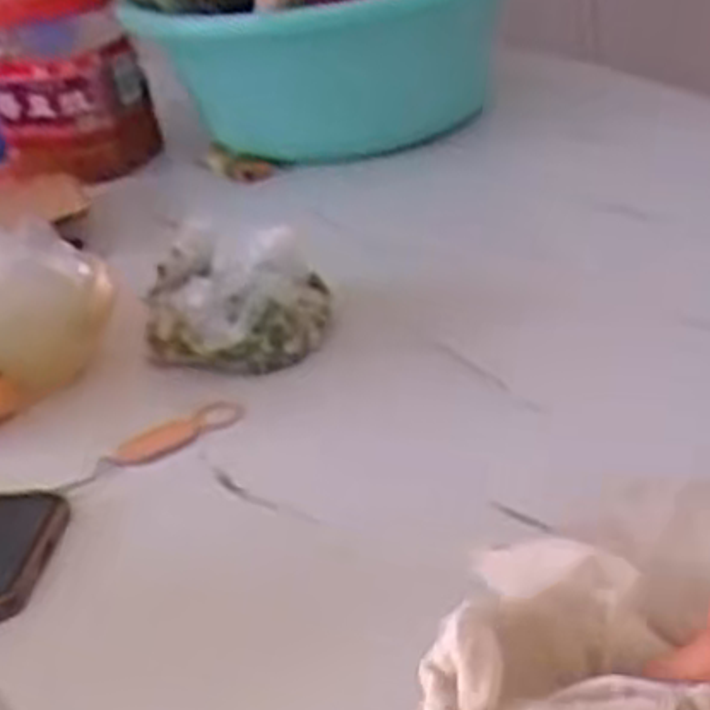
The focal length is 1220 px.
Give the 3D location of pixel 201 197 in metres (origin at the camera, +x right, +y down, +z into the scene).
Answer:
(-0.111, -0.114, 0.917)

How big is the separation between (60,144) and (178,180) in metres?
0.100

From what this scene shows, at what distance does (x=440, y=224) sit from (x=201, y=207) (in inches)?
6.94

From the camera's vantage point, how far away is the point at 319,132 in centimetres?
101.1

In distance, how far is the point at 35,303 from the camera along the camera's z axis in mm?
644

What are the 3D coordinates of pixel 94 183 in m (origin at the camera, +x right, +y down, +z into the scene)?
(-0.199, -0.131, 0.982)

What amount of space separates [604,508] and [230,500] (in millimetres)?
164

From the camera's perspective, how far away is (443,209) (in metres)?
0.863

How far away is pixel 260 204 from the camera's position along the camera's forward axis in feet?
2.858

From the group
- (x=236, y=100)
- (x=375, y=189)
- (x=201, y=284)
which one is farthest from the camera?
(x=236, y=100)

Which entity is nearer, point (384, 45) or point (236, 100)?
point (384, 45)

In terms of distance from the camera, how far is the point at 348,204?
84.6cm

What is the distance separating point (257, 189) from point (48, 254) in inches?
9.50

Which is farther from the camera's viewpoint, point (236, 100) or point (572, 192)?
point (236, 100)

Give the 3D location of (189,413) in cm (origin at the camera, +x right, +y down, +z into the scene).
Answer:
(-7.9, 2.9, 59.8)

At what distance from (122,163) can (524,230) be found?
1.039ft

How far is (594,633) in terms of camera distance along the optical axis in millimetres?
364

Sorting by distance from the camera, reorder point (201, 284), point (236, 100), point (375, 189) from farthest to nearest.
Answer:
point (236, 100) > point (375, 189) > point (201, 284)

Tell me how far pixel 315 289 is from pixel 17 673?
0.889 ft

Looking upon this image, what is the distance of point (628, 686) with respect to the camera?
1.058 ft

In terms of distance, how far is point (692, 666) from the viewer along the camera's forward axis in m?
0.326

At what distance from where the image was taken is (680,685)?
0.321 meters
